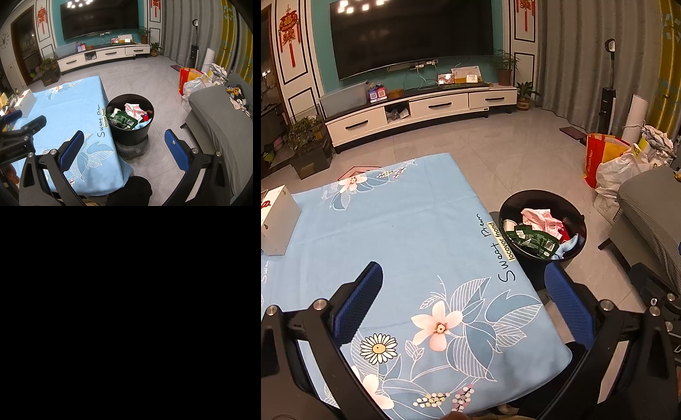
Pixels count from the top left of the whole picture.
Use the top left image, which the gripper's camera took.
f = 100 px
**What's the spatial distance between the crumpled pink wrapper seen at (x=134, y=109) and the green foil wrapper seen at (x=122, y=119)? Measure in m.**
0.11 m

**Is the black bin seen at (x=129, y=136) at a shallower depth than the crumpled pink wrapper seen at (x=134, y=109)? (yes/no)**
Yes

**For this image, determine the depth of the green foil wrapper seen at (x=122, y=119). Measure in m.**
0.40 m

**Estimate the extra distance from the camera to the spot at (x=180, y=43) compared with the spot at (x=174, y=129). Measure in m.**
0.85 m

**Camera distance of the spot at (x=183, y=59)? Measure in m.**
1.76 m

**Camera distance of the spot at (x=146, y=56)? Measure in m.**
2.11 m

**Could you estimate how far the spot at (x=171, y=165) is from the camera? Measure in m.**
0.58 m

